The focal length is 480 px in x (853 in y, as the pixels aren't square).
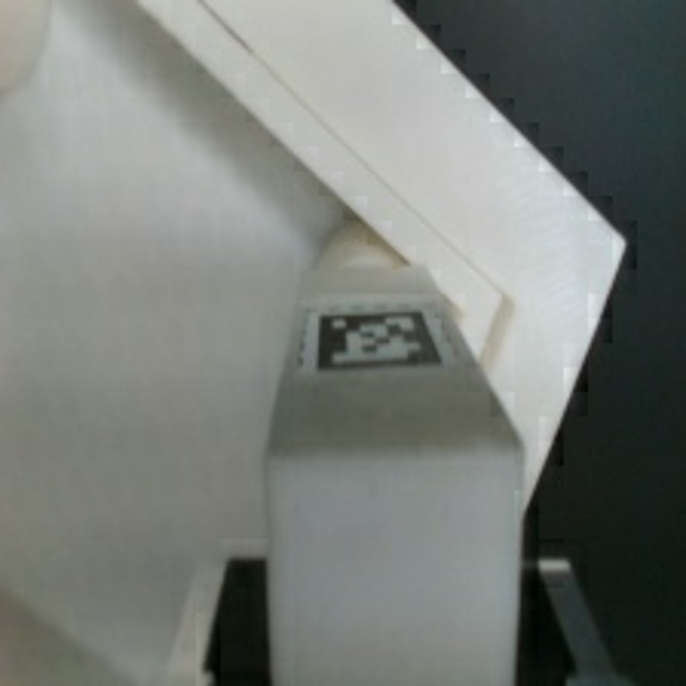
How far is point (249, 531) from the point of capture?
156 mm

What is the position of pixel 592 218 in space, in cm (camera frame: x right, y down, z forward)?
(5.9, -1.6, 11.6)

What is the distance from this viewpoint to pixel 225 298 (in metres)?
0.143

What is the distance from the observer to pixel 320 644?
60 mm

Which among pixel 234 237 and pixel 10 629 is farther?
pixel 10 629

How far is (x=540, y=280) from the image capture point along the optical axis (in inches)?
4.64

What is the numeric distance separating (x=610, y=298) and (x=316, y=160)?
0.316 feet

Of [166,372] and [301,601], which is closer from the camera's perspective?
[301,601]

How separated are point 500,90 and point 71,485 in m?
0.147

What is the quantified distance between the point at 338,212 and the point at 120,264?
0.209 feet

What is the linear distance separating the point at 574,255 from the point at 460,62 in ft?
0.144

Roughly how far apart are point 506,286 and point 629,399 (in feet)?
0.214

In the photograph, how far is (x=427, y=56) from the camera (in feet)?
0.356

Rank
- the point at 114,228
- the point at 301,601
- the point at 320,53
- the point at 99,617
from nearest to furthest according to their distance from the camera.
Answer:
the point at 301,601 < the point at 320,53 < the point at 114,228 < the point at 99,617

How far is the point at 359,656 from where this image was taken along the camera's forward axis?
0.200 feet

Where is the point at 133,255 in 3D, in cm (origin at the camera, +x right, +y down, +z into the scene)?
(-6.2, -1.3, 14.0)

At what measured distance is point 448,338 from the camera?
78 mm

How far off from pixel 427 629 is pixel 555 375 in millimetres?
76

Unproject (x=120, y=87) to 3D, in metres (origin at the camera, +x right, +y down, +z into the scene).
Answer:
(-0.062, -0.038, 0.132)

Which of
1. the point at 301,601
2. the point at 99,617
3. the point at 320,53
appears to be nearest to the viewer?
the point at 301,601

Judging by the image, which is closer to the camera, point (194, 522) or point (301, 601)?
point (301, 601)

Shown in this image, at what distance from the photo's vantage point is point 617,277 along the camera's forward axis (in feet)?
0.484

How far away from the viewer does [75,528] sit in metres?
0.155
